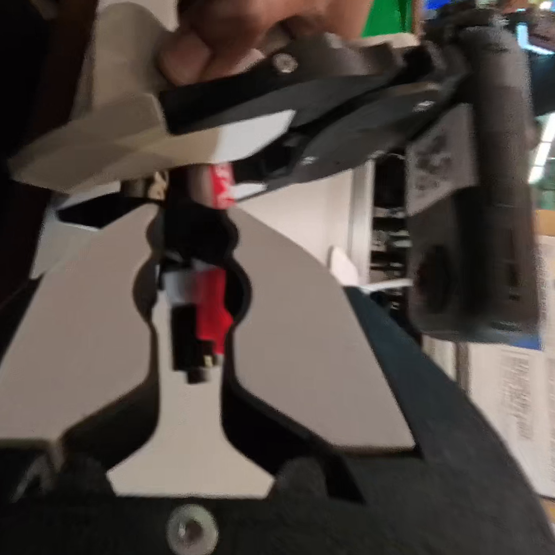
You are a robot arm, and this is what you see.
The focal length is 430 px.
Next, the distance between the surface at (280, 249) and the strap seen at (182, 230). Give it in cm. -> 3.9 centimetres.
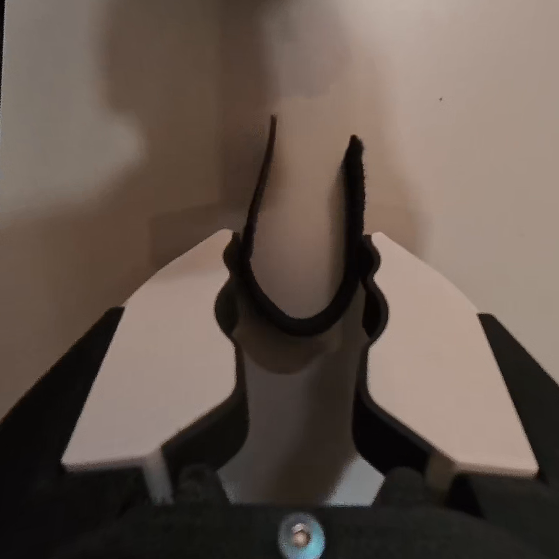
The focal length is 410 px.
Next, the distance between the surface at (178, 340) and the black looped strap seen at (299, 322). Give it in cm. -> 6.4 centimetres.
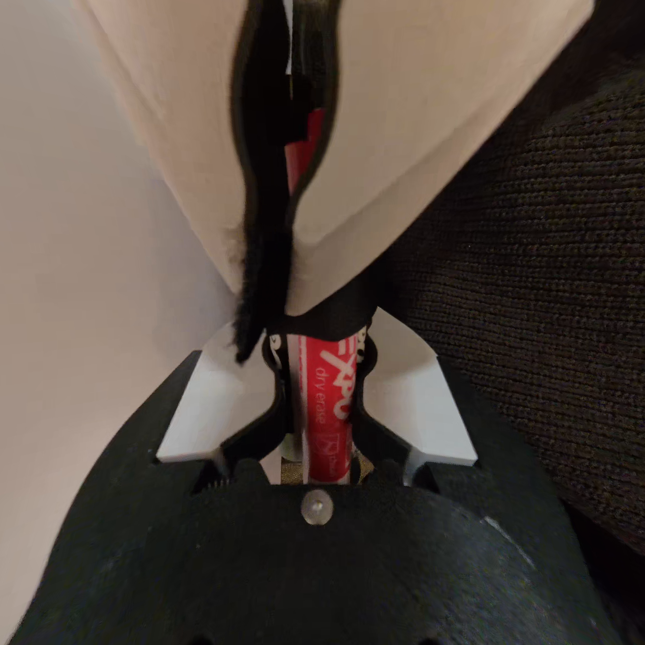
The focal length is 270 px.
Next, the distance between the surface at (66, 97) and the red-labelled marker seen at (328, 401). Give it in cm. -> 15.6 centimetres.
